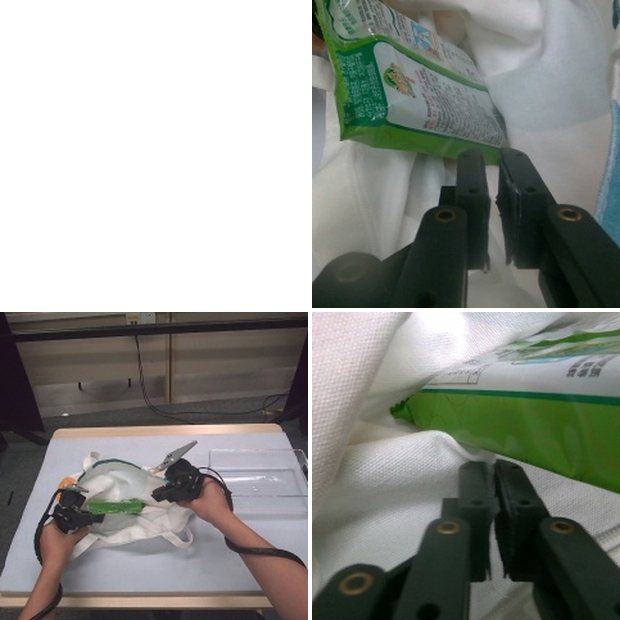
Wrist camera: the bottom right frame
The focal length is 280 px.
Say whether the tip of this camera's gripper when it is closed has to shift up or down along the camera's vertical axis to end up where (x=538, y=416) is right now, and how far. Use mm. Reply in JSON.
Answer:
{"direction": "up", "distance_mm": 23}

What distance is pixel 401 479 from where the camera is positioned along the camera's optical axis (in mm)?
114

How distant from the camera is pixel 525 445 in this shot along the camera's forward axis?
7.5 centimetres

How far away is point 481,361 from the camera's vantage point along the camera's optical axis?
9.4cm

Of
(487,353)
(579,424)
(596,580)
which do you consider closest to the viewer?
(596,580)

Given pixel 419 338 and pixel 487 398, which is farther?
pixel 419 338

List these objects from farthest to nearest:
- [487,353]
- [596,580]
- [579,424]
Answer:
[487,353] > [579,424] > [596,580]

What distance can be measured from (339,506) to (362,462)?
0.022 metres

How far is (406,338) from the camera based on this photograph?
118 millimetres

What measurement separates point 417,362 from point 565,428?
0.225ft

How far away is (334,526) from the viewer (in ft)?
0.389

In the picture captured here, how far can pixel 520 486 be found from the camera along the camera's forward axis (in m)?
0.087

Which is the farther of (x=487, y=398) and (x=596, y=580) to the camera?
(x=487, y=398)

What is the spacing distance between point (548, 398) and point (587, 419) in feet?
0.043

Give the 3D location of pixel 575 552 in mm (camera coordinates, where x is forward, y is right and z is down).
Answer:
(63, 25, 20)

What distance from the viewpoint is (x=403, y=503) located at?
10.4cm

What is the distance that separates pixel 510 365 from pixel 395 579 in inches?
2.50

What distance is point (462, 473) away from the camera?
3.74 inches

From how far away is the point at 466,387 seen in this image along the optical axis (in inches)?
3.48

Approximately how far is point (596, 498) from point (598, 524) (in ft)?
0.042

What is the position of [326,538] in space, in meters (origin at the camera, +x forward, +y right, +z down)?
(0.119, -0.060, 0.031)

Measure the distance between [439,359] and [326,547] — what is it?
9.4 cm

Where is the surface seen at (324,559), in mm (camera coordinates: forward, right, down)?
(118, -61, 40)

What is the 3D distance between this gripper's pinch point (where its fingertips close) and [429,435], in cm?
3.2

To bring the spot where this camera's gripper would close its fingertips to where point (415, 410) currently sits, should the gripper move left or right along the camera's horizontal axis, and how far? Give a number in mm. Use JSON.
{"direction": "left", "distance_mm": 31}

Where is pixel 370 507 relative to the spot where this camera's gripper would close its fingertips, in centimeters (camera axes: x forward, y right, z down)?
(0.6, -4.9, 1.1)

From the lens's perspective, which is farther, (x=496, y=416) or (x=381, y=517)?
(x=381, y=517)
